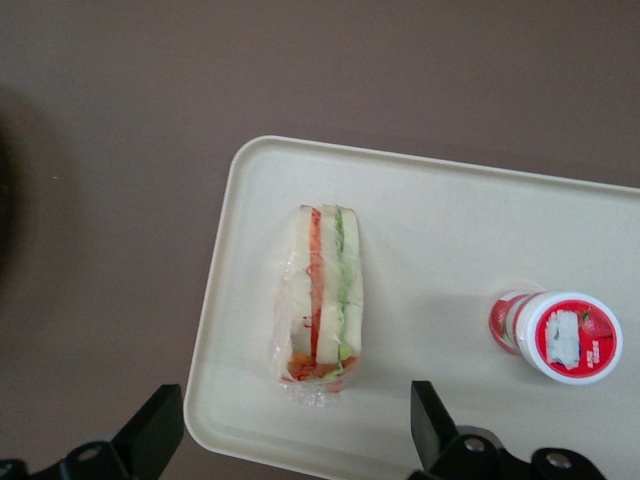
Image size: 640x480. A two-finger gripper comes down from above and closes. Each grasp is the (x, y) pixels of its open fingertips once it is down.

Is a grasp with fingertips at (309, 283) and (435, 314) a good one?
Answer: No

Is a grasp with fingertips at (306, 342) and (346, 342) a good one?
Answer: No

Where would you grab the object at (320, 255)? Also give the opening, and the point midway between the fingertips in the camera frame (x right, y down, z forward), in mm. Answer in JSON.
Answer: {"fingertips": [[261, 296], [383, 300]], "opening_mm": 85, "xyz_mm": [-1, 36, 268]}

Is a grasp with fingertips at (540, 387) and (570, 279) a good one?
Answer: Yes

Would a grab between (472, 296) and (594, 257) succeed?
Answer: No

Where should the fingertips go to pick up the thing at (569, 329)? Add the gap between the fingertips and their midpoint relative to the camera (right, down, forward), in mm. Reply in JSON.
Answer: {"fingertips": [[537, 388], [565, 275]], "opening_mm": 74, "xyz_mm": [146, 55, 246]}

